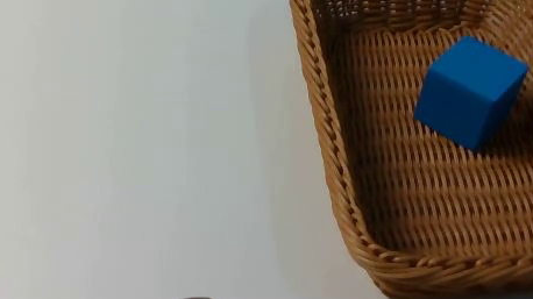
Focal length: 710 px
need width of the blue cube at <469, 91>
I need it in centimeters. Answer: About 6.6 centimeters, judging by the image.
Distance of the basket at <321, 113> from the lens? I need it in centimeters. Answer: Maybe 46.6 centimeters.
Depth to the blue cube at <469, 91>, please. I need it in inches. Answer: I'd say 18.9 inches.
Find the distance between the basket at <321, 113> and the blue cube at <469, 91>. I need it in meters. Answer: About 0.102 meters.
